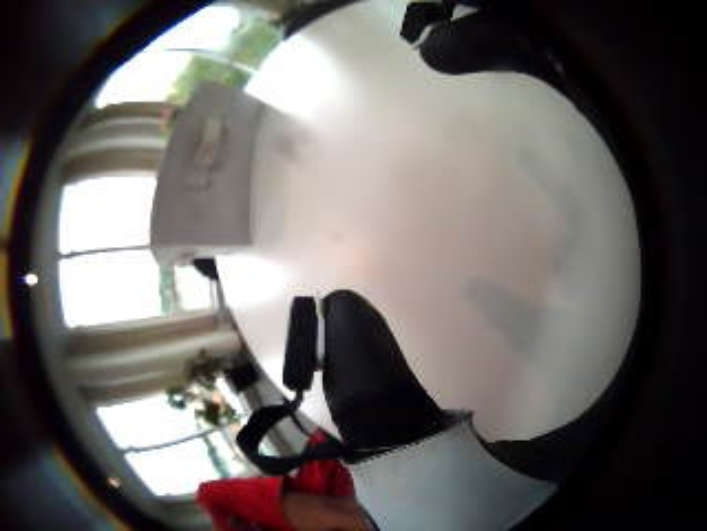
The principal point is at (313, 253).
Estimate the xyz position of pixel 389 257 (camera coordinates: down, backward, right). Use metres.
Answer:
(0.002, -0.113, 0.052)

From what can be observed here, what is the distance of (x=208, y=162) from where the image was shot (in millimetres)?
206

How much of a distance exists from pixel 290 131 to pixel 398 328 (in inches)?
9.72

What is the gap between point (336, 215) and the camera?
14.3 centimetres

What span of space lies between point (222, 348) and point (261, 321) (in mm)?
2205

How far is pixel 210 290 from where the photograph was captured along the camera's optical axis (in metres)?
2.143

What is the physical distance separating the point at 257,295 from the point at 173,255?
14.8cm

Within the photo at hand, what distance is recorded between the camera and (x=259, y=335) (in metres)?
0.247

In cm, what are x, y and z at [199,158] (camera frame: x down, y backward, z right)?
(-13.9, -19.6, -16.5)

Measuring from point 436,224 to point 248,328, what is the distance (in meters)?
0.304

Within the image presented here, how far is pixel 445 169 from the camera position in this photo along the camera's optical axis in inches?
3.33

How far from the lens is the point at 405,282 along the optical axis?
4.13 inches

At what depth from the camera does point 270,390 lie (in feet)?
5.140

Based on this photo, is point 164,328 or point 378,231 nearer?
point 378,231

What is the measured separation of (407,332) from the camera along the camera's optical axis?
0.102 metres

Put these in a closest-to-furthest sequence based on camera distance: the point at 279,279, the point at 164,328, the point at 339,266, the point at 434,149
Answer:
the point at 434,149 → the point at 339,266 → the point at 279,279 → the point at 164,328

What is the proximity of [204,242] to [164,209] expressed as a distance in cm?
6.9

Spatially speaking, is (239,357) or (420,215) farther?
(239,357)

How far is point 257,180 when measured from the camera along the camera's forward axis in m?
0.243

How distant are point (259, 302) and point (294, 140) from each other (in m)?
0.223

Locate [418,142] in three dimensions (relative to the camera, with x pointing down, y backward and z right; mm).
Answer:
(-79, -94, 73)

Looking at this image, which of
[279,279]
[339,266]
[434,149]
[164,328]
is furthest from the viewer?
[164,328]

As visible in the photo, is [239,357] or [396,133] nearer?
[396,133]
